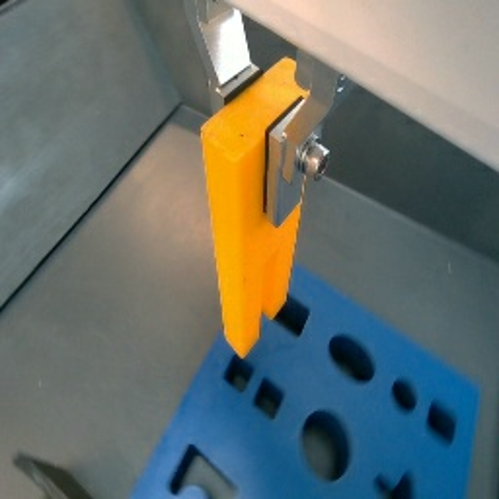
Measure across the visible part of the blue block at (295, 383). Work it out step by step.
Physical size ~ 25.8 cm
Opposite edges: (193, 383), (470, 383)
Size in the image = 470 - 193 = 277 px
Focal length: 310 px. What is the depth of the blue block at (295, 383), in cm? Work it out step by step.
Distance from the camera = focal length * physical size / size in the image = 310 * 25.8 / 277 = 28.9 cm
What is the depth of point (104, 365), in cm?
34.1
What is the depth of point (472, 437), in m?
0.26
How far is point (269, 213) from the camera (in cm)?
13.7
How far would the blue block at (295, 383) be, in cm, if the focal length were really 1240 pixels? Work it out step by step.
Distance from the camera = focal length * physical size / size in the image = 1240 * 25.8 / 277 = 115.5 cm
